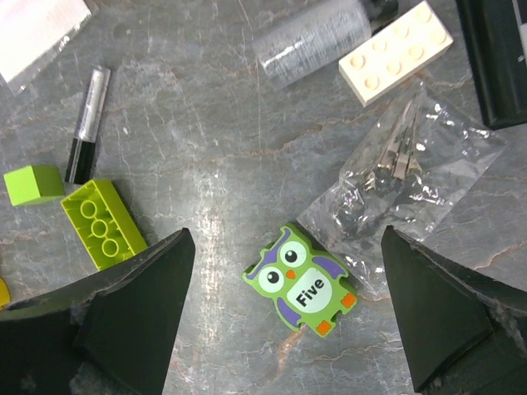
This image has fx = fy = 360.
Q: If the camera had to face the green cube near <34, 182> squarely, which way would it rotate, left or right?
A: left
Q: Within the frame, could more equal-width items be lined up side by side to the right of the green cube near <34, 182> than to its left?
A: yes
